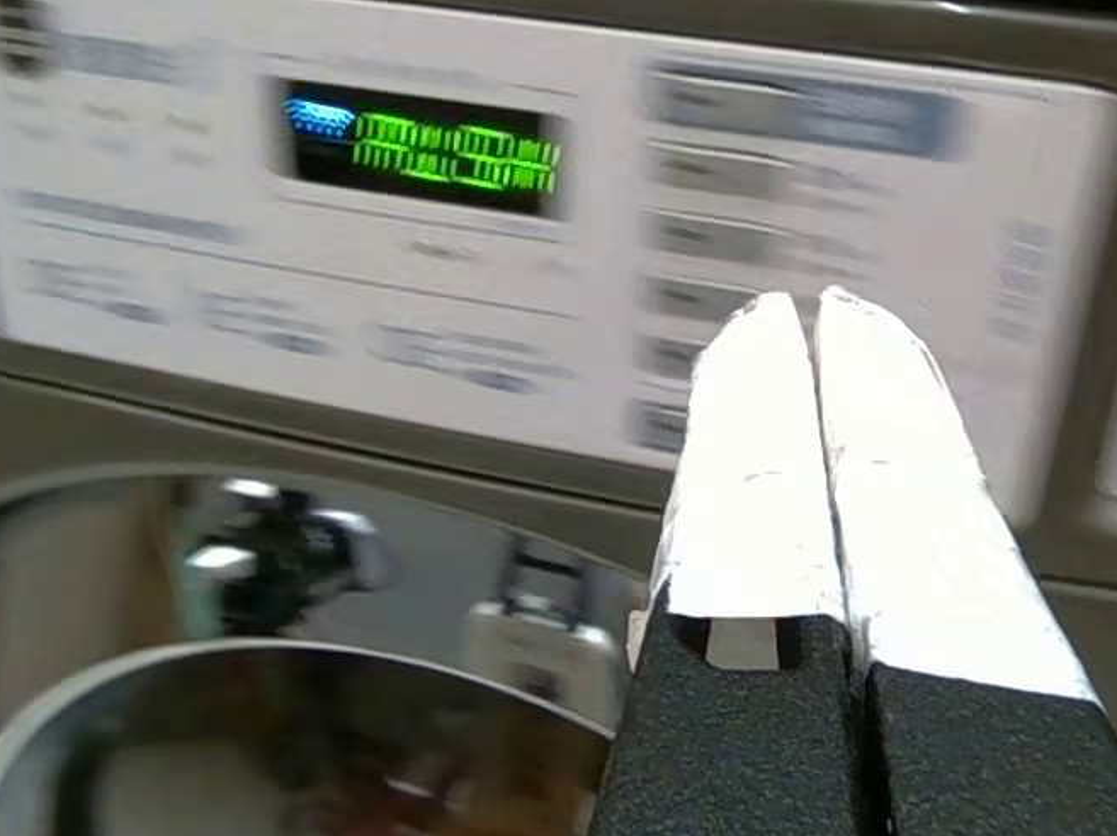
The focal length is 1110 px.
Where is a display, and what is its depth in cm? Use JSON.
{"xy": [468, 155], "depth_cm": 25.4}
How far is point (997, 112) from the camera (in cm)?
22.6
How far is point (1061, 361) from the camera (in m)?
0.25
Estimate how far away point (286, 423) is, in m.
0.30
